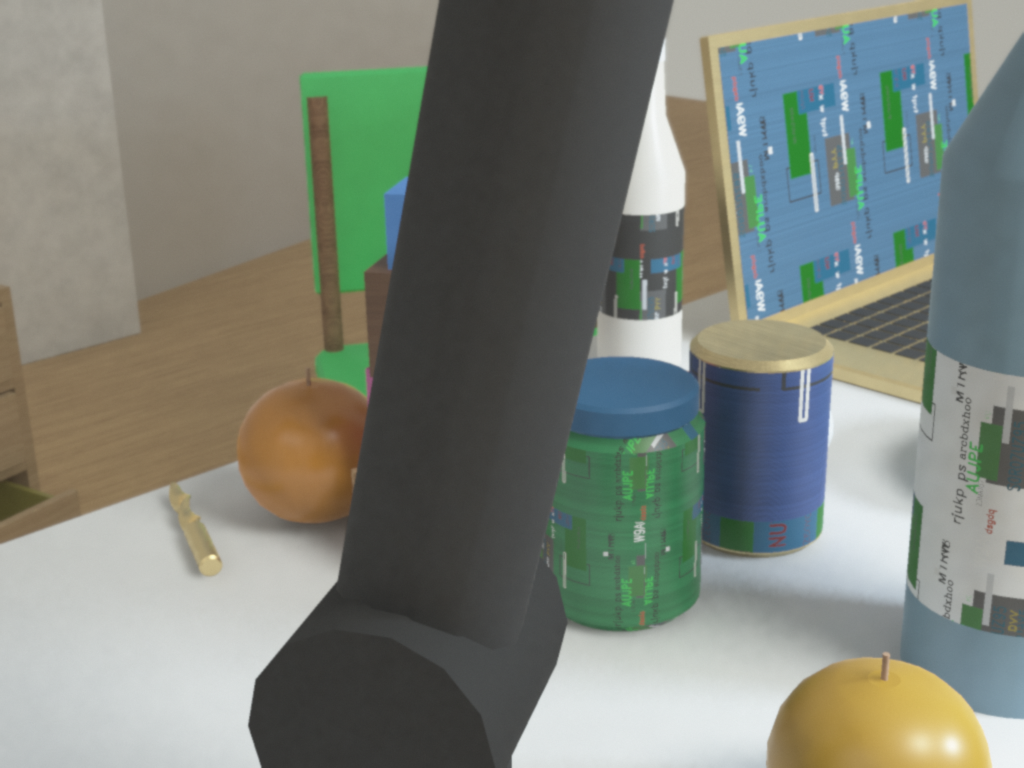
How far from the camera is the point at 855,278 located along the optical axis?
3.741 ft

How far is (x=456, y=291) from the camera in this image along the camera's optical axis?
37.0 cm

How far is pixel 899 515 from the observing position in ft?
2.632

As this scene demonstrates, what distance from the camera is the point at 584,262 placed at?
1.220ft

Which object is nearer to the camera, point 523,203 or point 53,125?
point 523,203

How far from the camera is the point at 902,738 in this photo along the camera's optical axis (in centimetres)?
49.4

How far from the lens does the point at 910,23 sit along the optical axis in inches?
45.93

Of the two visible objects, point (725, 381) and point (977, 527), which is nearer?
point (977, 527)

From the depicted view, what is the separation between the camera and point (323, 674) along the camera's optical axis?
1.344ft

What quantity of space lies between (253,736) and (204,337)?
321.6 cm

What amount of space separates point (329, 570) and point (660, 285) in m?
0.354

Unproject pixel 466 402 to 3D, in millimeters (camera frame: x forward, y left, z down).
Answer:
(381, 12, 5)

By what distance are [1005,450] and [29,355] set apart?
3.122m

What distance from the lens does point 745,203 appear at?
103.9 cm

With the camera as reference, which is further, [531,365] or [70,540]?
[70,540]

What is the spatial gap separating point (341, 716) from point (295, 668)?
0.063 feet

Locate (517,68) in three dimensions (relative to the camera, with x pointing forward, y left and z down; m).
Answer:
(0.345, -0.001, -0.075)

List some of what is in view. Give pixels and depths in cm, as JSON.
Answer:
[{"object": "laptop", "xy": [840, 174], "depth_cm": 111.6}]
